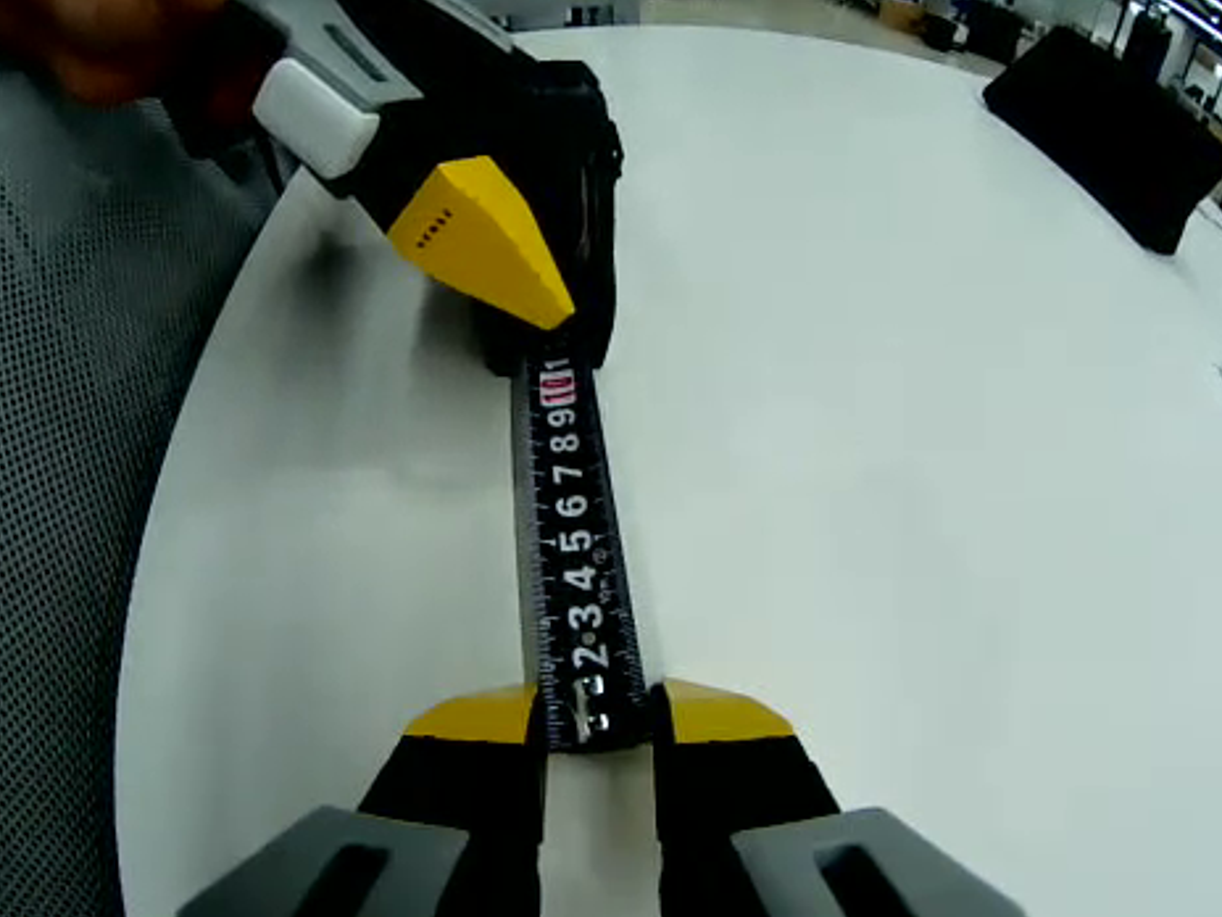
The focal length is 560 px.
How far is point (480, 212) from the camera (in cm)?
12.3
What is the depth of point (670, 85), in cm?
32.7
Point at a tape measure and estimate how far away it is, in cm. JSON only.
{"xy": [575, 591], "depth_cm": 12.7}
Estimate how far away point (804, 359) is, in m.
0.18
